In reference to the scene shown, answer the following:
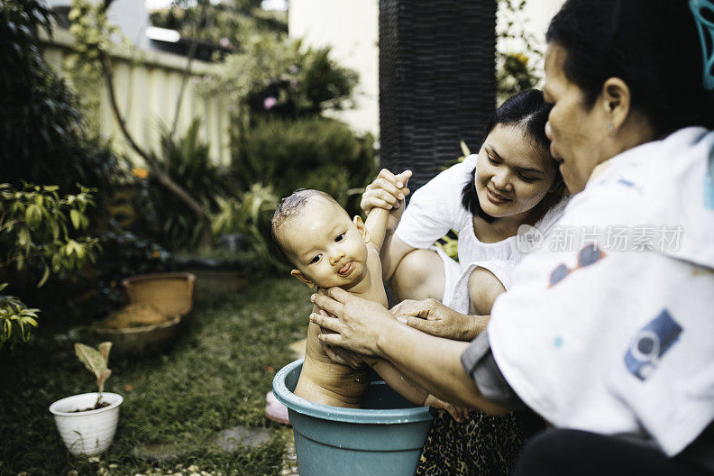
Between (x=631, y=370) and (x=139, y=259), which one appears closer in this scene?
(x=631, y=370)

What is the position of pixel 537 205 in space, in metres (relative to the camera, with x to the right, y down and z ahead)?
(0.68, -0.12, 2.06)

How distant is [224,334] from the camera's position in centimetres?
401

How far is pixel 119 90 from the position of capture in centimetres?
579

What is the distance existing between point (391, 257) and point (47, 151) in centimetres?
280

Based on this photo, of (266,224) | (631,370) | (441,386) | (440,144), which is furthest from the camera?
(266,224)

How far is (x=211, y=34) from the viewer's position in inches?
345

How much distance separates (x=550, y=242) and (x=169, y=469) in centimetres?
199

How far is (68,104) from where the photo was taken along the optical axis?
4.04 meters

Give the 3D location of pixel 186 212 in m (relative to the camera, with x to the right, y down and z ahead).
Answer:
(-1.84, -0.28, 5.87)

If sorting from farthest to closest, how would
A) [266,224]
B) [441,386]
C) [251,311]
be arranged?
[266,224], [251,311], [441,386]

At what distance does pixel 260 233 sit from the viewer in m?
5.53

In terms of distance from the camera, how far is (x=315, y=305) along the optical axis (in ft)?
5.86

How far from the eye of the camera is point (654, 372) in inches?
38.9

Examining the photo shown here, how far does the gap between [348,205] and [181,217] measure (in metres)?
1.75

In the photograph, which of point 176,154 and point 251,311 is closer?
point 251,311

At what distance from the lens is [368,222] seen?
205 centimetres

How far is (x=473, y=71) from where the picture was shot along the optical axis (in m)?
3.18

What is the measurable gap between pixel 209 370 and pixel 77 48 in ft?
10.4

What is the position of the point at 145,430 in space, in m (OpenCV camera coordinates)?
(-1.03, 0.93, 2.65)

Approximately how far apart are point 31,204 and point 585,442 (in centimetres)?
238

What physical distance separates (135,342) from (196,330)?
74cm
